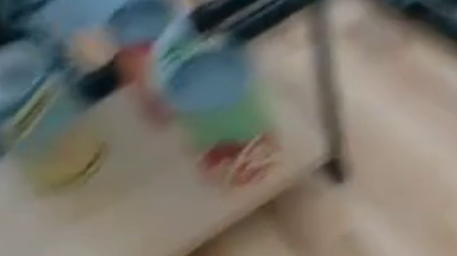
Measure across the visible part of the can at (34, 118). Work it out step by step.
Actual size ~ 7.4 cm
Endpoints: (1, 152), (71, 81)
Apparent size = sqrt((71 - 1)**2 + (152 - 81)**2) = 100 px
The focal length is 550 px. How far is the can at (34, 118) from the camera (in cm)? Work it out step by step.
Distance = focal length * actual size / apparent size = 550 * 7.4 / 100 = 40.7 cm
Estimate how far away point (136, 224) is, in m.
0.41
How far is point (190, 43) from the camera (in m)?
0.44
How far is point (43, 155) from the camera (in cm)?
42.0
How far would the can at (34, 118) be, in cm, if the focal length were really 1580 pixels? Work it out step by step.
Distance = focal length * actual size / apparent size = 1580 * 7.4 / 100 = 116.9 cm
